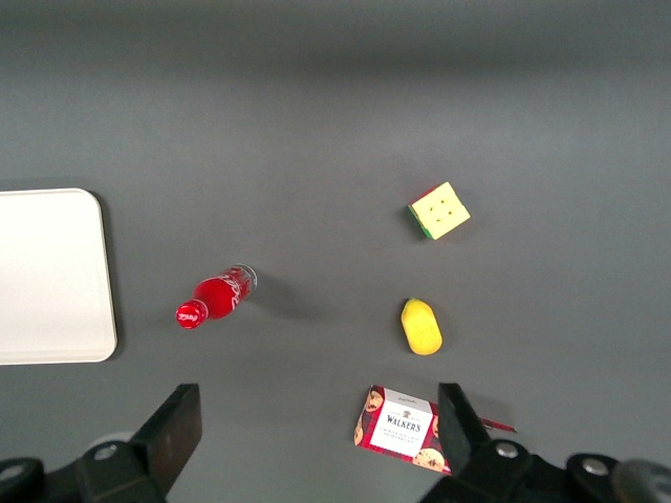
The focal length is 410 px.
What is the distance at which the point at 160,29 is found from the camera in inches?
22.23

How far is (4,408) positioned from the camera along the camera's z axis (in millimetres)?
647

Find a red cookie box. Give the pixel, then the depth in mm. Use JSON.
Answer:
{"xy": [404, 424], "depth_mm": 587}

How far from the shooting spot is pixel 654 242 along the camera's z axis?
1.920 ft

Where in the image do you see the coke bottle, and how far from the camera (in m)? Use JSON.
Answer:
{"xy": [216, 297], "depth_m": 0.472}

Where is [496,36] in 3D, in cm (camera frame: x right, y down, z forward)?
(21.6, -29.9, 55.5)

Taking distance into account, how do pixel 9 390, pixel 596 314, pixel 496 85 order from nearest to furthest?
1. pixel 496 85
2. pixel 596 314
3. pixel 9 390

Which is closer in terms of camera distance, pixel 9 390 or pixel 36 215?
pixel 36 215

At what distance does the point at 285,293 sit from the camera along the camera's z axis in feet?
2.001

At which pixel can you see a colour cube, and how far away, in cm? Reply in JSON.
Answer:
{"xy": [439, 210], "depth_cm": 53.1}

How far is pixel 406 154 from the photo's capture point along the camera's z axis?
57.8 cm

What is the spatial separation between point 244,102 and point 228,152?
0.075 meters

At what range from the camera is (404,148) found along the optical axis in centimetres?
57.7

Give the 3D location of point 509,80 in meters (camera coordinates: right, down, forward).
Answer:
(0.236, -0.241, 0.562)

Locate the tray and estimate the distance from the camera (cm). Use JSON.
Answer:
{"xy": [49, 276], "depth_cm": 61.5}

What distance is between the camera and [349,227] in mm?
594

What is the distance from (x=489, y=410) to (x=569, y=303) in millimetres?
205

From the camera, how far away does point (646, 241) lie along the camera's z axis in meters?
0.585

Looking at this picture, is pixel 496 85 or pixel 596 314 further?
pixel 596 314

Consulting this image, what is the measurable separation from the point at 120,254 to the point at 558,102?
67.7 centimetres

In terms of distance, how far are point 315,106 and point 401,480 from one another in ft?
1.954
